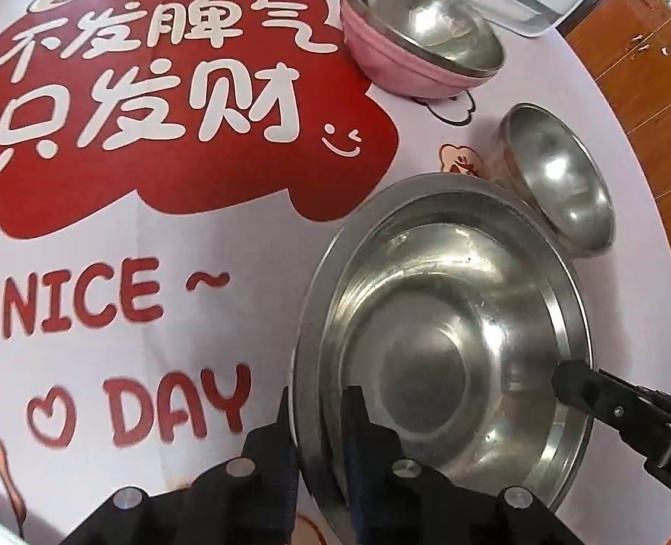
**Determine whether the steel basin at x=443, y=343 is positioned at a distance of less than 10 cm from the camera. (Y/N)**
N.

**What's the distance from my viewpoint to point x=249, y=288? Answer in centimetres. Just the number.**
17.3

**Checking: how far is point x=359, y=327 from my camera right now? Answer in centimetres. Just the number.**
14.9

